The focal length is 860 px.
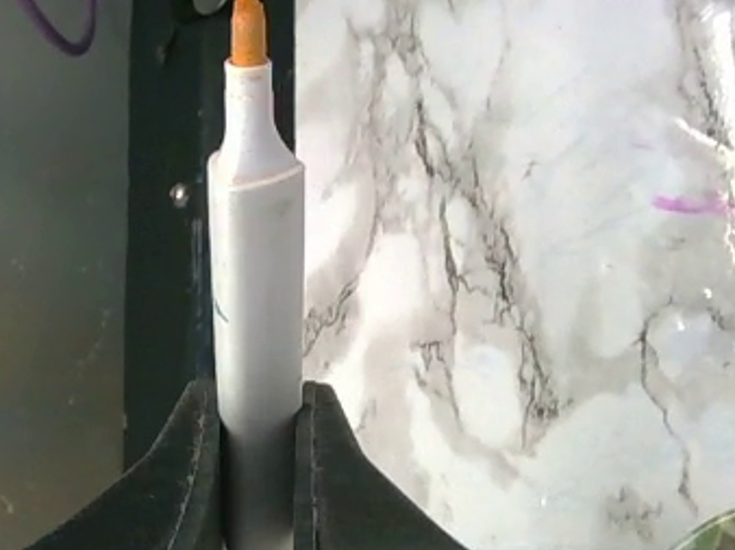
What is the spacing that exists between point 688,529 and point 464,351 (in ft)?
0.295

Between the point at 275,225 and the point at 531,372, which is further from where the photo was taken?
the point at 531,372

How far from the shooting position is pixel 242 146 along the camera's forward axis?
0.344ft

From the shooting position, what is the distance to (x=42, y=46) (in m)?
0.524

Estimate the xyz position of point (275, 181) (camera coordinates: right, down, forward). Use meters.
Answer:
(-0.012, -0.012, 0.107)

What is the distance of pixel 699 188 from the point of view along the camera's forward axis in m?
0.249

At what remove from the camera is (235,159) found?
0.105 meters

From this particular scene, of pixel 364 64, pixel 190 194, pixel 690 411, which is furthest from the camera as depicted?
pixel 190 194

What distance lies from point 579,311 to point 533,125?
0.211ft

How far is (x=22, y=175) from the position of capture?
527 millimetres

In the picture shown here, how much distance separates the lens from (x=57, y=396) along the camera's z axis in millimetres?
473

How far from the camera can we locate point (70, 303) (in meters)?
0.471

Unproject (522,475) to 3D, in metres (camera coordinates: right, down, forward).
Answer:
(0.050, 0.064, 0.277)

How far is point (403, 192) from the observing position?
32.1 cm

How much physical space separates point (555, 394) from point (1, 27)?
0.477 m

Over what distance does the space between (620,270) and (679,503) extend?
6.9 cm

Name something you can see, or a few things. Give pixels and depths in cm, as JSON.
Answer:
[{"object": "white pen barrel", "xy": [251, 266], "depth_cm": 11.2}]

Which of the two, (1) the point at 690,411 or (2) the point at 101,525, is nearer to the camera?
(2) the point at 101,525
